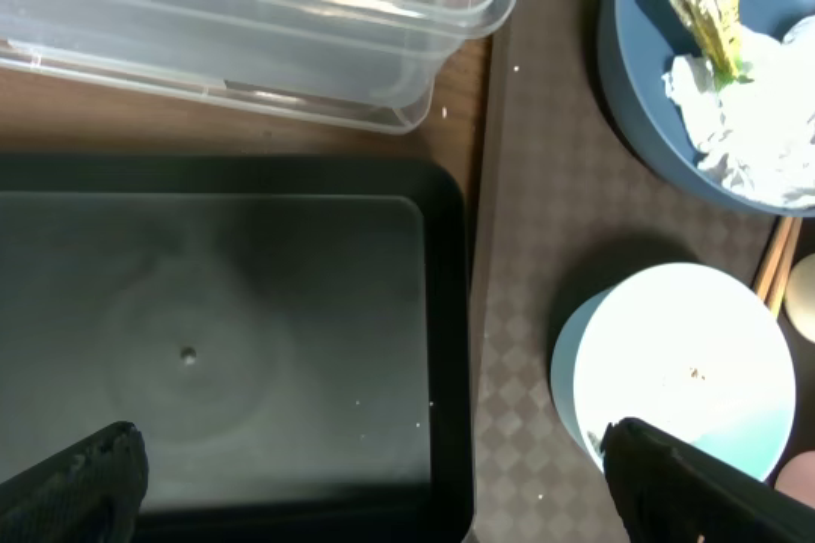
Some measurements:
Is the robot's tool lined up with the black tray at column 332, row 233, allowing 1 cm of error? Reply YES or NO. NO
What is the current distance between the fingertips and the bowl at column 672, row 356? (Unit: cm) 23.8
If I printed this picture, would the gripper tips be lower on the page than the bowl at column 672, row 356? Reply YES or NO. YES
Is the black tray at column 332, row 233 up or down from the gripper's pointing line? down
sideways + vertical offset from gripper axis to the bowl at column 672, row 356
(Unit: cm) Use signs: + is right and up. 16.4, -8.6
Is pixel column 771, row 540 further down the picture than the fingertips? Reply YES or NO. YES
